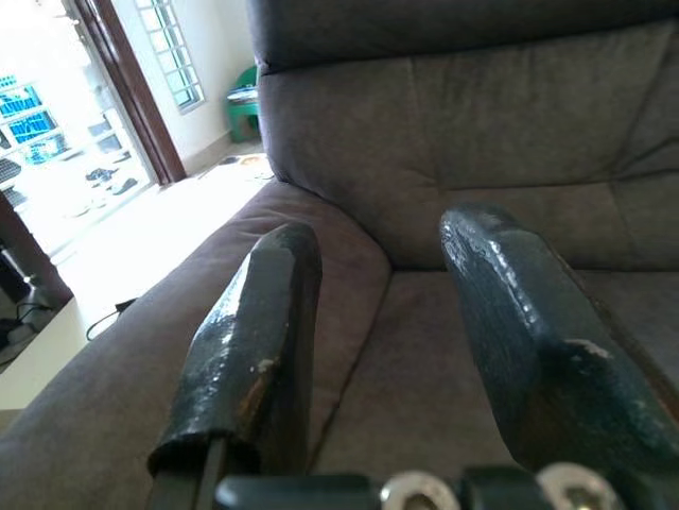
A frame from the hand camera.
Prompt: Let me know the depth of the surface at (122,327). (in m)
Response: The depth is 0.481 metres.

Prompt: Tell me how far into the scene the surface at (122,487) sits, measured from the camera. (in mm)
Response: About 339 millimetres from the camera.

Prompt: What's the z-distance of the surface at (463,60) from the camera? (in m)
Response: It's roughly 0.603 metres from the lens.

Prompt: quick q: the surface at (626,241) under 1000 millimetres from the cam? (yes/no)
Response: Yes

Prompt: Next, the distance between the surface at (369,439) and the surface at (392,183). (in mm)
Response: They're about 364 millimetres apart.

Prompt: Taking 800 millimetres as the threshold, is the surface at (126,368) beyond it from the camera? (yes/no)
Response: No

